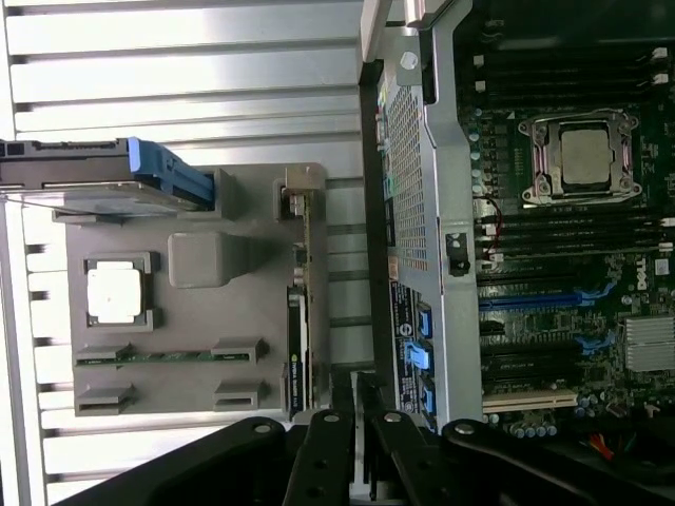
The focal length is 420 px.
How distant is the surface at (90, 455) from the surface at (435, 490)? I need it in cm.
39.3 cm
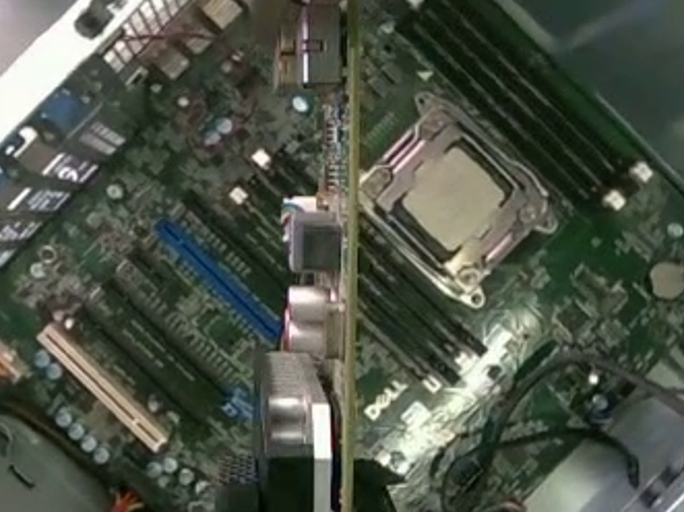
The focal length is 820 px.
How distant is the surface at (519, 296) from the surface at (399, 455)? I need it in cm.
10.6 cm
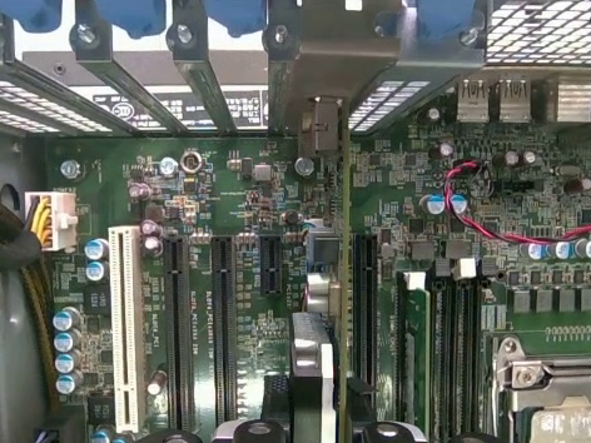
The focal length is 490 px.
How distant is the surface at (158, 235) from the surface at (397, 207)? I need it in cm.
10.4 cm
